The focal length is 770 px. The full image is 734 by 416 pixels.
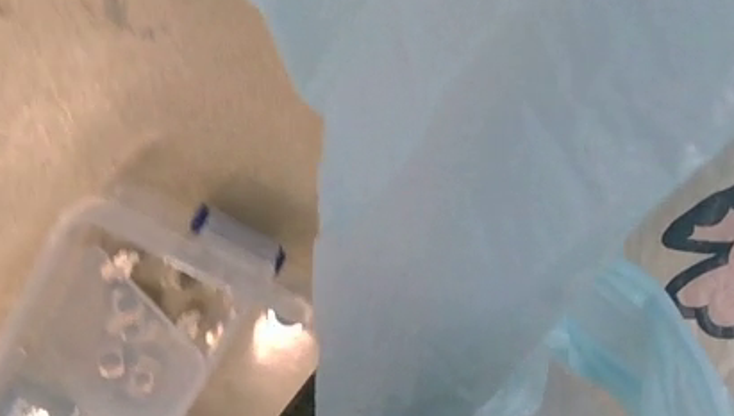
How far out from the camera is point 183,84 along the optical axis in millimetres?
215

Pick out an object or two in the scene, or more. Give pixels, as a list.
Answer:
- film (552, 141)

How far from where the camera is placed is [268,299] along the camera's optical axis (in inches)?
8.06

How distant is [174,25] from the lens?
21.0cm

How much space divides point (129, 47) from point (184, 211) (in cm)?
4.7

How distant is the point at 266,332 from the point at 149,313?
0.118 ft

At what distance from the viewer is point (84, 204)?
0.219 m

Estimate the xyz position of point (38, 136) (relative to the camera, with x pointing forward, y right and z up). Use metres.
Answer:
(0.215, -0.090, 0.019)

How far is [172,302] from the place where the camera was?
229 mm

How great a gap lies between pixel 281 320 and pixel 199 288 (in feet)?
0.088

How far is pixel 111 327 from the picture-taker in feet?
0.749

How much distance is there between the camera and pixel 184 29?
0.691ft

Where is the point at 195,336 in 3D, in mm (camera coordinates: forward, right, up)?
(232, -52, -39)

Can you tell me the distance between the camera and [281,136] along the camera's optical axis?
0.725 feet

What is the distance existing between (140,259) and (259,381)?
0.054m
